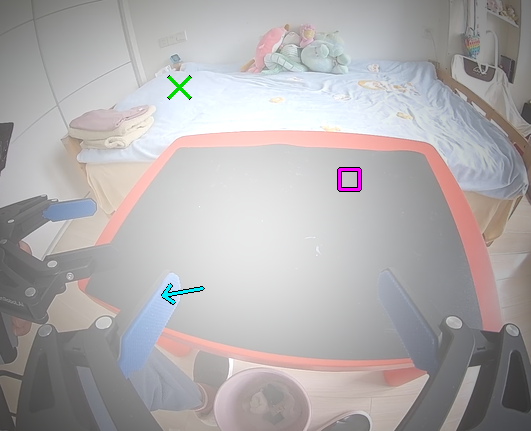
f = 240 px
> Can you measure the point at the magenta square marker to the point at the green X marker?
roughly 43.5 inches
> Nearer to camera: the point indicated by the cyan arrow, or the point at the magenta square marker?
the point indicated by the cyan arrow
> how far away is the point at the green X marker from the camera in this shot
roughly 43.9 inches
